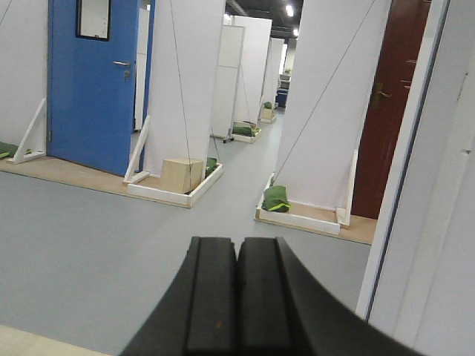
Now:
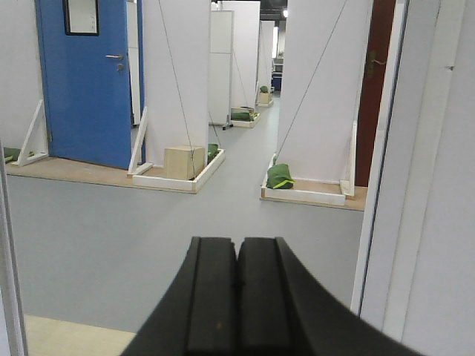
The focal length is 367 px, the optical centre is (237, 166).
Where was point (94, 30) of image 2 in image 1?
[104, 35]
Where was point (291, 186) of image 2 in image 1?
[286, 210]
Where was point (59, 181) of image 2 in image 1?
[53, 183]
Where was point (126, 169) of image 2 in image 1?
[122, 176]
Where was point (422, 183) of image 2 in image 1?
[427, 266]
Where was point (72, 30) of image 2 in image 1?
[82, 33]
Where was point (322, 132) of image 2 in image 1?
[322, 157]
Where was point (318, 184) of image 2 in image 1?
[314, 209]
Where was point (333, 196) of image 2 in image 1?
[328, 224]
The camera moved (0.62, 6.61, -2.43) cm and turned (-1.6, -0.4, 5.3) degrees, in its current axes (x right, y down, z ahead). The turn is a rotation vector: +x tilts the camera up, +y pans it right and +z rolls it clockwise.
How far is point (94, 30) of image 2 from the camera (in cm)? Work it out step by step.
Same point in image 1: (104, 35)
Lens distortion: small
With the camera's turn undone = (104, 35) rotated by (1.6, 0.4, -5.3) degrees = (94, 37)
Shift in y = 37 - 30 = 7 px, too small to triangulate
Depth by eye ~ 315.0 cm
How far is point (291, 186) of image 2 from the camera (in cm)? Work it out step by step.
Same point in image 1: (286, 210)
Lens distortion: small
With the camera's turn undone = (286, 210) rotated by (1.6, 0.4, -5.3) degrees = (292, 195)
Shift in y = 195 - 186 = 9 px, too small to triangulate
Depth by eye ~ 286.0 cm
